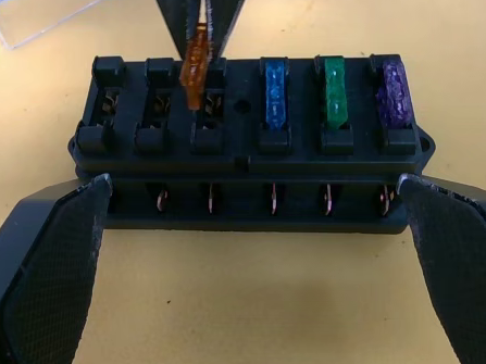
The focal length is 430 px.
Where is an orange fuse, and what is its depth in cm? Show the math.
Location: (194, 73)
Endpoints: (188, 107), (201, 23)
Span in the image = √((201 − 188)² + (107 − 23)²) = 85 px
Actual span ≈ 2.4 cm
Depth = focal length × actual span / span in the image = 430 × 2.4 / 85 = 12.1 cm
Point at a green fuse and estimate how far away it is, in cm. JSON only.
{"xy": [336, 98], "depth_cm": 11.7}
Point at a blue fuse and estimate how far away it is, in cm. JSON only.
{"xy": [275, 90], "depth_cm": 12.1}
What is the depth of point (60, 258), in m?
0.072
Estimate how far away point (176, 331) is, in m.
0.116
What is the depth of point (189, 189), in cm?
12.5
